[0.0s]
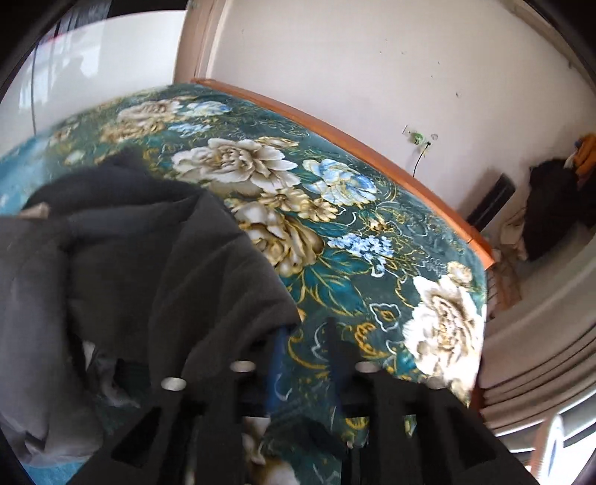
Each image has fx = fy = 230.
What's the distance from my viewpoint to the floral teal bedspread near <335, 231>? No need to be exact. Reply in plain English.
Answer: Judging by eye, the floral teal bedspread near <335, 231> is 16 in from the camera.
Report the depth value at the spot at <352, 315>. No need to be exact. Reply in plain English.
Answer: From the viewpoint of this photo, the spot at <352, 315> is 12 in away.
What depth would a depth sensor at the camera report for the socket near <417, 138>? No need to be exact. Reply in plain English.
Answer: The distance between the camera and the socket near <417, 138> comes out to 56 in.
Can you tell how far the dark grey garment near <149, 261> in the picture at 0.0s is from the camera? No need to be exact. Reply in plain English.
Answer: The distance from the camera to the dark grey garment near <149, 261> in the picture at 0.0s is 9 in.
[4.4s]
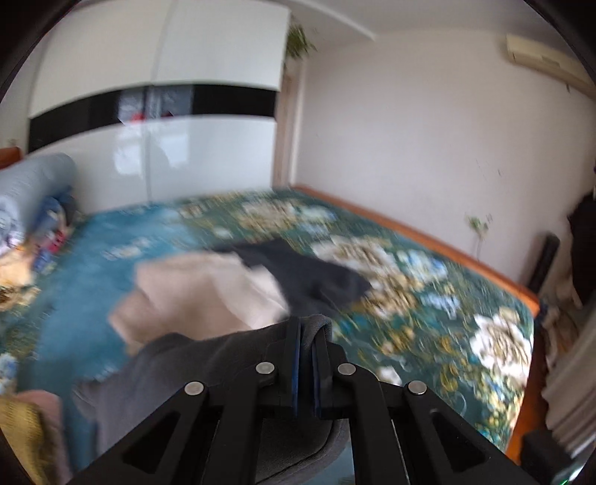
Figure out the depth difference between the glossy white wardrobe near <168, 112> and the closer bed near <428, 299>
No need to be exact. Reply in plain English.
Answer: In this image, the glossy white wardrobe near <168, 112> is behind the bed near <428, 299> by roughly 23 in.
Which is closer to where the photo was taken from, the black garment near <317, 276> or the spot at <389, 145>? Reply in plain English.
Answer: Looking at the black garment near <317, 276> and the spot at <389, 145>, what sits nearer the lens is the black garment near <317, 276>.
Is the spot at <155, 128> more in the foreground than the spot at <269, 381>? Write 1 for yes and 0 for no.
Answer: 0
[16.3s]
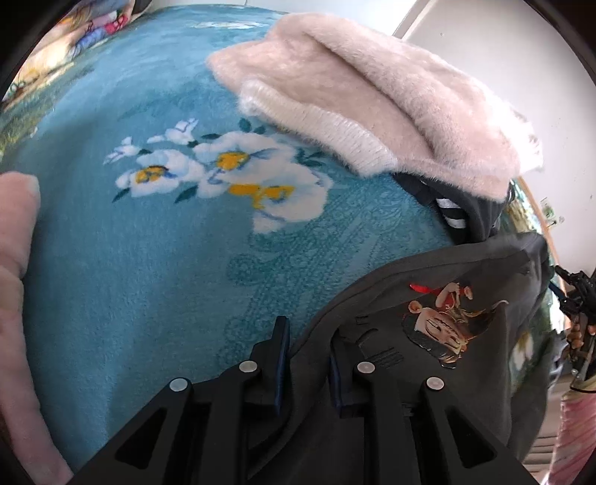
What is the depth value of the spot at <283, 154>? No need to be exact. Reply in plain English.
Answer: Looking through the camera, the spot at <283, 154> is about 7 in away.
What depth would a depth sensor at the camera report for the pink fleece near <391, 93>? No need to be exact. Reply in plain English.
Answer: Along the camera's viewing axis, the pink fleece near <391, 93> is 6 in out.
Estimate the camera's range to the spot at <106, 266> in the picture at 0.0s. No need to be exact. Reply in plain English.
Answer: Seen from the camera, the spot at <106, 266> in the picture at 0.0s lies at a depth of 7 in.
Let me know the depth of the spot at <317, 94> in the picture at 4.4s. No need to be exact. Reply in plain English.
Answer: The distance from the camera to the spot at <317, 94> in the picture at 4.4s is 104 in.
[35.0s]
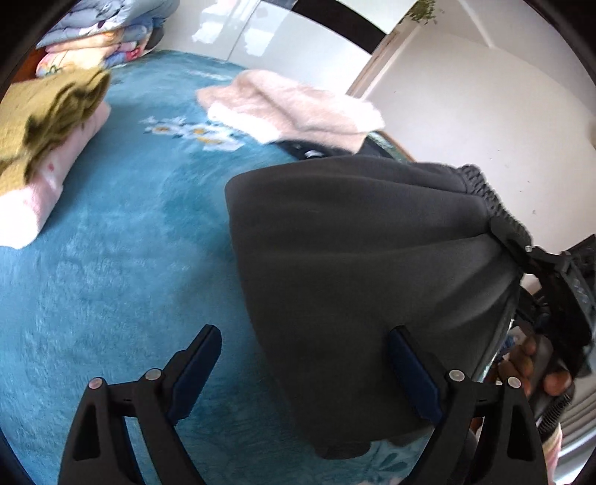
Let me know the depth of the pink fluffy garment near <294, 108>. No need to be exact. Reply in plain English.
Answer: The estimated depth of the pink fluffy garment near <294, 108> from the camera is 12 in.
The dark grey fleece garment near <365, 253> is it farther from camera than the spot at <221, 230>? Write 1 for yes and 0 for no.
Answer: 0
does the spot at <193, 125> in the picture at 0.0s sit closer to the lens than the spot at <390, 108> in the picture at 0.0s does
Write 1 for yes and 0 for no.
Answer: 1
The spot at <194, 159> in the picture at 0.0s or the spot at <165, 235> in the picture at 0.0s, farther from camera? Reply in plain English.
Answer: Between the spot at <165, 235> in the picture at 0.0s and the spot at <194, 159> in the picture at 0.0s, the one that lies farther from the camera is the spot at <194, 159> in the picture at 0.0s.
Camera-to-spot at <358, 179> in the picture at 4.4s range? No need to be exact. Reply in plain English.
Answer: The spot at <358, 179> in the picture at 4.4s lies at roughly 101 in from the camera.
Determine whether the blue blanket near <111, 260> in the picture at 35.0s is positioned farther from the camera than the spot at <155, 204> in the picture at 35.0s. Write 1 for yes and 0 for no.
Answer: 0
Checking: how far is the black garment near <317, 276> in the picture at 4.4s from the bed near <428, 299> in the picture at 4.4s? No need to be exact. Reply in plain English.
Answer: The black garment near <317, 276> in the picture at 4.4s and the bed near <428, 299> in the picture at 4.4s are 13 in apart.
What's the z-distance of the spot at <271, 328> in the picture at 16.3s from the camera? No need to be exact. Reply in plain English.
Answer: Judging by eye, the spot at <271, 328> in the picture at 16.3s is 5 in from the camera.
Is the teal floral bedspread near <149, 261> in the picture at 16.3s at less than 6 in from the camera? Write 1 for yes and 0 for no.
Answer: 1
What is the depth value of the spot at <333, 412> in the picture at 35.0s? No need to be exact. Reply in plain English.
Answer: The distance from the camera to the spot at <333, 412> in the picture at 35.0s is 4 in.
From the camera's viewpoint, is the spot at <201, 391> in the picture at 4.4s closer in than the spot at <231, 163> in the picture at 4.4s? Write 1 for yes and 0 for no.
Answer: 1
